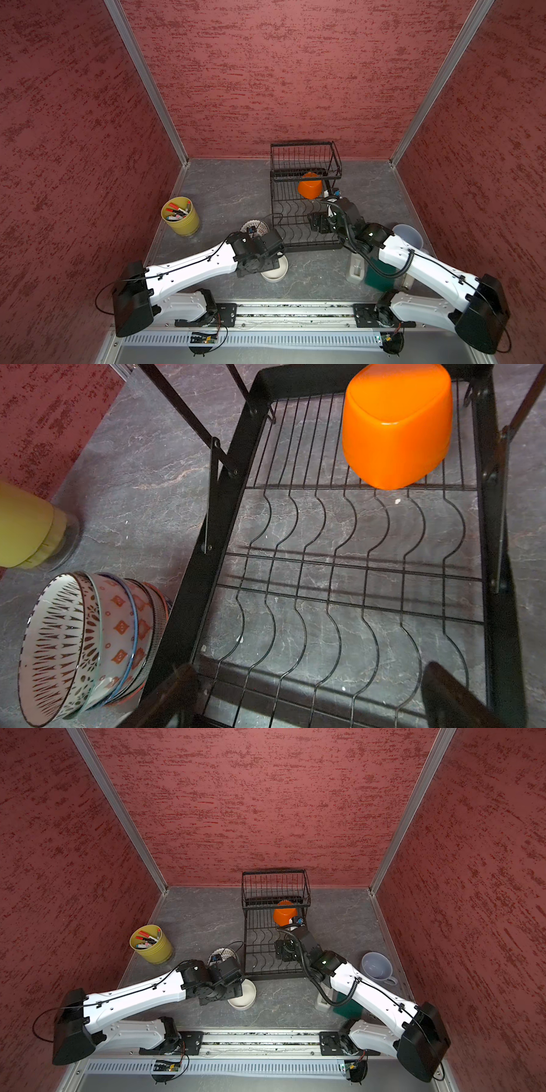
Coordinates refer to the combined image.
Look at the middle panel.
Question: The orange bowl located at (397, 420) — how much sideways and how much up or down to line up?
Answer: Right: 0.083m and up: 0.073m

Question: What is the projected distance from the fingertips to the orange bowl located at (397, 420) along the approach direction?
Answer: 0.176m

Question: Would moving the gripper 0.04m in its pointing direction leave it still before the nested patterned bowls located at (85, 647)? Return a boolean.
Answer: True

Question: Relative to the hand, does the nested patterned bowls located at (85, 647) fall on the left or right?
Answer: Left

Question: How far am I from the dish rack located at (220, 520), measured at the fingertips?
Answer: 0.235m

